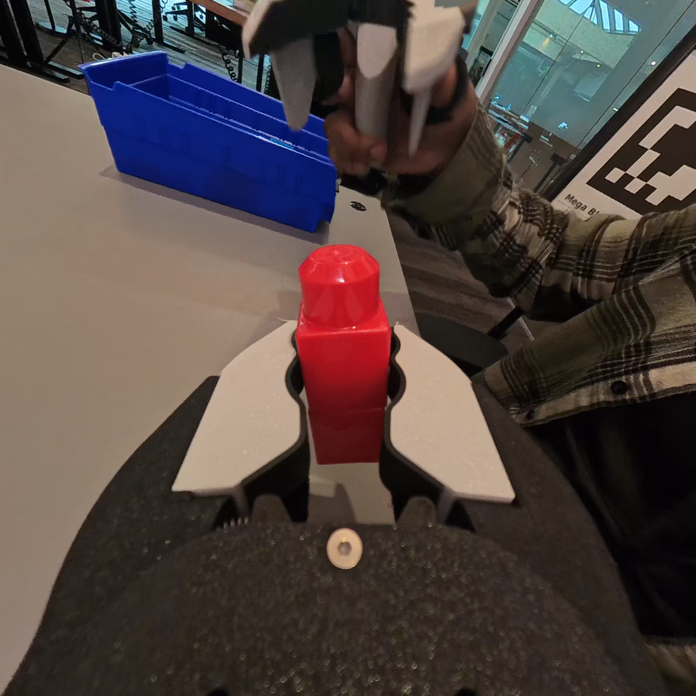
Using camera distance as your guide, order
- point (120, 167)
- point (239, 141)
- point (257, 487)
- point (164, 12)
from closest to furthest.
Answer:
point (257, 487), point (239, 141), point (120, 167), point (164, 12)

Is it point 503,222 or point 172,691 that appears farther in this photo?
point 503,222

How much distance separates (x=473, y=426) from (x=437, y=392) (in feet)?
0.05

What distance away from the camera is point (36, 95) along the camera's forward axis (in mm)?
436

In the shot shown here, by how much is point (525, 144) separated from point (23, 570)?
4248 mm

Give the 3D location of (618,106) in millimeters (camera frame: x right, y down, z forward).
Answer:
(2391, -2138, 2580)

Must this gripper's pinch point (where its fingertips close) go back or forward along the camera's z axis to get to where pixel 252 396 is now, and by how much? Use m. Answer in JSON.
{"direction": "back", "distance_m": 0.059}

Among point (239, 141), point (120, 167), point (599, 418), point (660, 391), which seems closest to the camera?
point (660, 391)

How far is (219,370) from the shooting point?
0.815 feet

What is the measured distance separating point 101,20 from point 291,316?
4.32 meters

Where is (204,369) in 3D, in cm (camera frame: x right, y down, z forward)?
(-12.0, 1.8, 24.4)

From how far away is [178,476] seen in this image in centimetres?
6.4

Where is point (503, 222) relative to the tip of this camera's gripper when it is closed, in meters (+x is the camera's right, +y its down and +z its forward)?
(0.186, -0.139, 0.205)

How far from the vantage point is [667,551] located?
0.649 ft

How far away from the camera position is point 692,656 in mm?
173

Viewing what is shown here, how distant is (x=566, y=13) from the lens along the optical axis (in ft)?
9.15

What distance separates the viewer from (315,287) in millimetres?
89

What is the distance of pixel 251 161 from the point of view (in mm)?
366

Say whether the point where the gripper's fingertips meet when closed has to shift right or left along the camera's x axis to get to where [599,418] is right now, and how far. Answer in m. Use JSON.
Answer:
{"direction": "right", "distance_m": 0.225}

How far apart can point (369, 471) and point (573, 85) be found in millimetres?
4244

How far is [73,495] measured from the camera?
0.17 metres

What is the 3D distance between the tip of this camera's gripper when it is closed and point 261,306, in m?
0.20

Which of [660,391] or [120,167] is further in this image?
[120,167]

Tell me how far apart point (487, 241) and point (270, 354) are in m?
0.36

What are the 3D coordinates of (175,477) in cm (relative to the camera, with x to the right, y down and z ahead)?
(-3.8, 2.8, 6.3)

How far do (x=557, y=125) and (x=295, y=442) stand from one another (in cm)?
416.1

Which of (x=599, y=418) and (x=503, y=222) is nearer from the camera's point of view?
(x=599, y=418)
